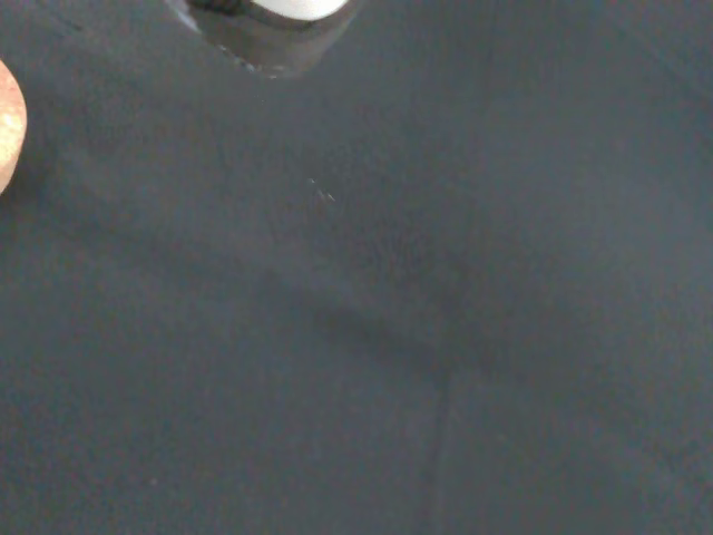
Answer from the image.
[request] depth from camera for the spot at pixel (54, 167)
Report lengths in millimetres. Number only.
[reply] 307
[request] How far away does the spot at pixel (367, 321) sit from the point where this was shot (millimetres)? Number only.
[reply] 370
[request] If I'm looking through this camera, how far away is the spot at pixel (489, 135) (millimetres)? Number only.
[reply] 491
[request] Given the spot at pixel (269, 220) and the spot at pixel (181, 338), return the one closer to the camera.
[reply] spot at pixel (181, 338)
